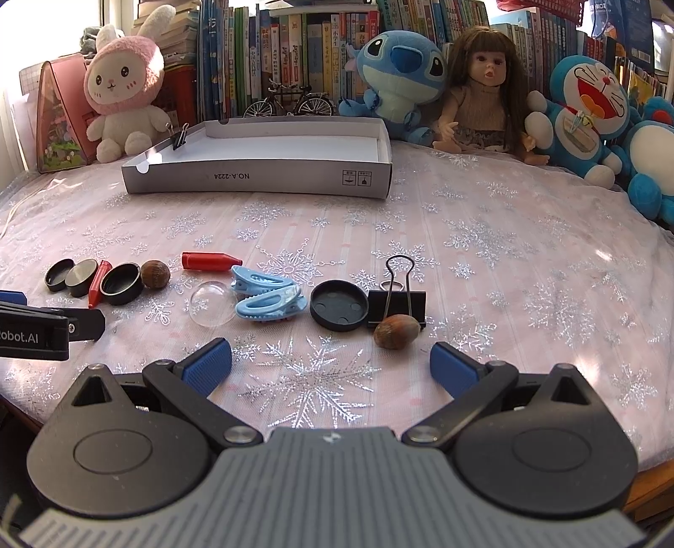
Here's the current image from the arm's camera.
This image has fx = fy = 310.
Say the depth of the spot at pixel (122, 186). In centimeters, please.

About 33.6 cm

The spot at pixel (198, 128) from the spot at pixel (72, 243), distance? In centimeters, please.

About 30.1 cm

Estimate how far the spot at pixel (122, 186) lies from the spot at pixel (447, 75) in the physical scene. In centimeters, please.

About 50.2 cm

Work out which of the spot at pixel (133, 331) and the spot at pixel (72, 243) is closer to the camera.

The spot at pixel (133, 331)

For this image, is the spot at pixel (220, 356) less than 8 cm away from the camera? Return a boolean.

False

